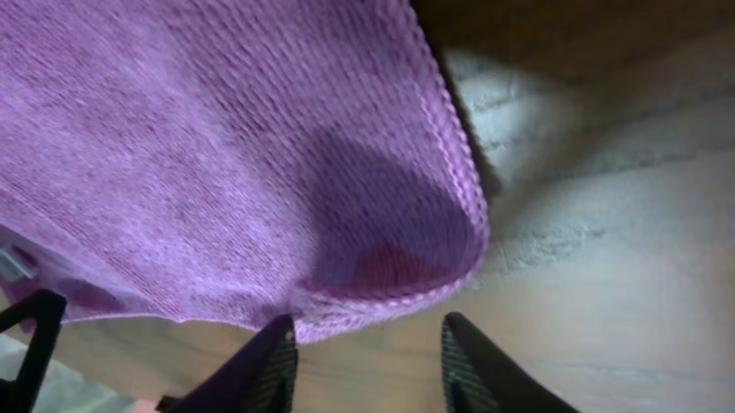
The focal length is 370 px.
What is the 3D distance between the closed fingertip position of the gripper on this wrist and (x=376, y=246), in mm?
25

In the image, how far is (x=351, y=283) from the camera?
11.0 cm

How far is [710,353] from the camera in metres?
0.091

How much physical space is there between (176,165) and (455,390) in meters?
0.094

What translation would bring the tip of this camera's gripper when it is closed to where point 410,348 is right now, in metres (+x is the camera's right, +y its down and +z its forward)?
(0.018, 0.021, 0.051)

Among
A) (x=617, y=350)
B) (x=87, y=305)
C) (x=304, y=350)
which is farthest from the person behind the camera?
(x=87, y=305)

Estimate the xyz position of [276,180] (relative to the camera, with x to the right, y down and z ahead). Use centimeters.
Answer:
(-2.2, -0.6, 9.5)

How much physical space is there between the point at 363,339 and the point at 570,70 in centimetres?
12.8

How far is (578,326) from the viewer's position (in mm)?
101

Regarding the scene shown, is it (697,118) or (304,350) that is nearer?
(697,118)

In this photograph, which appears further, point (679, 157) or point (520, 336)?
point (520, 336)

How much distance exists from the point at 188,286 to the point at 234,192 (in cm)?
8.3

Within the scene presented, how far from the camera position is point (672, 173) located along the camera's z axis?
63 mm

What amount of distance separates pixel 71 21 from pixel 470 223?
98mm

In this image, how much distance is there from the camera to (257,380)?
6.4 cm

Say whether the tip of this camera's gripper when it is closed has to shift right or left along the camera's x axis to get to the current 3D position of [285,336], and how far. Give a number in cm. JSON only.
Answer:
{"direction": "left", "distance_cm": 1.7}

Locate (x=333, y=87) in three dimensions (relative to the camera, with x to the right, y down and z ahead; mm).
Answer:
(-6, -23, 72)

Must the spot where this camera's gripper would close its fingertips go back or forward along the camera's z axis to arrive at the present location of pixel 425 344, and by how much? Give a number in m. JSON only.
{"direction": "forward", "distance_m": 0.044}

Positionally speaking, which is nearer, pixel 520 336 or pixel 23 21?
pixel 23 21

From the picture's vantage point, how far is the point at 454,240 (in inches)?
3.47

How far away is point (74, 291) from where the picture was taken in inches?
8.75

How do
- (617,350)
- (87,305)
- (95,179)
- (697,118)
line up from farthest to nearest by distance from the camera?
1. (87,305)
2. (95,179)
3. (617,350)
4. (697,118)

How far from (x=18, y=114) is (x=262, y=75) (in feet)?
0.296

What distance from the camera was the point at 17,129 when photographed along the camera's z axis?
116 mm

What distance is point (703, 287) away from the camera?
0.077 meters

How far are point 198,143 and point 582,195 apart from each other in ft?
0.293

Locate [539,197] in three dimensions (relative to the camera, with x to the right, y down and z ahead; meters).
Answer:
(0.035, -0.001, 0.075)
